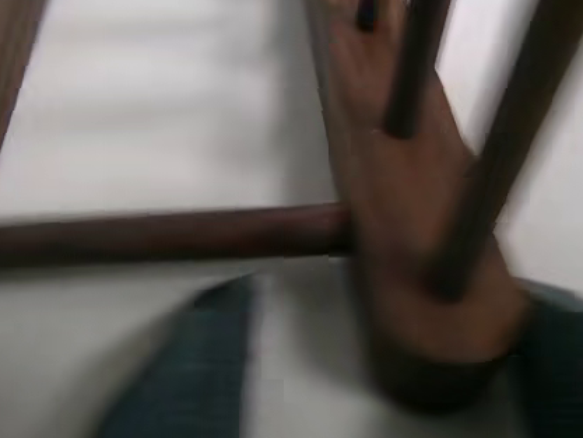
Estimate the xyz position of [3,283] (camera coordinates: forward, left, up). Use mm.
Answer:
(103, 53, -12)

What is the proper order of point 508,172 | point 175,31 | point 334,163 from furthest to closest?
1. point 175,31
2. point 334,163
3. point 508,172

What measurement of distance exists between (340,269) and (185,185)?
0.04 m

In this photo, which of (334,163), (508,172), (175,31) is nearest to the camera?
(508,172)

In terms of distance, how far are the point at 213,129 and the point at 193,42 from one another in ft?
0.12

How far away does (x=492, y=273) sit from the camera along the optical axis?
8.9 cm

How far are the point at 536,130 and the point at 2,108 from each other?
12.4 cm

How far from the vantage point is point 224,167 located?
122mm

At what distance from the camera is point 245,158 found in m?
0.12

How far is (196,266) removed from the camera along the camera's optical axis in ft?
0.36

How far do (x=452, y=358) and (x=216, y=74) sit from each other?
0.10 metres

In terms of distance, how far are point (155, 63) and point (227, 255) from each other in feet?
0.22

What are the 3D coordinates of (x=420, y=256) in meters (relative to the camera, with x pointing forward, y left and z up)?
(0.093, -0.022, -0.006)

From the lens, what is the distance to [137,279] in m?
0.11

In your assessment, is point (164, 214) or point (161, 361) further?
point (164, 214)

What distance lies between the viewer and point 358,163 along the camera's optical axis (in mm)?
107

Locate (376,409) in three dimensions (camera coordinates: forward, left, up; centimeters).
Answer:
(8.8, -1.4, -3.1)

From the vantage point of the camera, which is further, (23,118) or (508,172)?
(23,118)

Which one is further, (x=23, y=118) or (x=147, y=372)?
(x=23, y=118)

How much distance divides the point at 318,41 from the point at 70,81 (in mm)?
63

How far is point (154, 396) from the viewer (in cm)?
7.1

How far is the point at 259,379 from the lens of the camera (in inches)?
3.68

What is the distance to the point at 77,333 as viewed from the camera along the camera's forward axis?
0.314 ft
